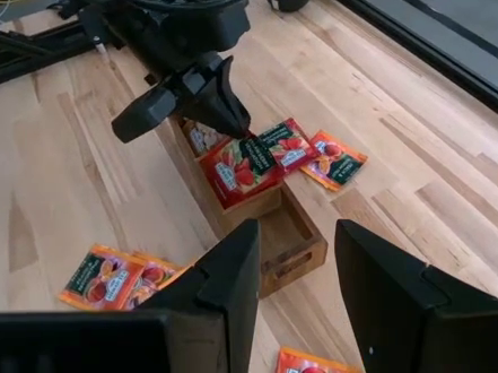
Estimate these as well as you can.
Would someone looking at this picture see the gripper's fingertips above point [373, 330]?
yes

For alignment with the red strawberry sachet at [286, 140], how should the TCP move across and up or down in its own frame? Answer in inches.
0.4 to the right, 3.0 down

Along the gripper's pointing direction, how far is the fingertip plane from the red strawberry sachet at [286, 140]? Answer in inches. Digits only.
14.4

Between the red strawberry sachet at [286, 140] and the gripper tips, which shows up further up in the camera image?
the red strawberry sachet at [286, 140]

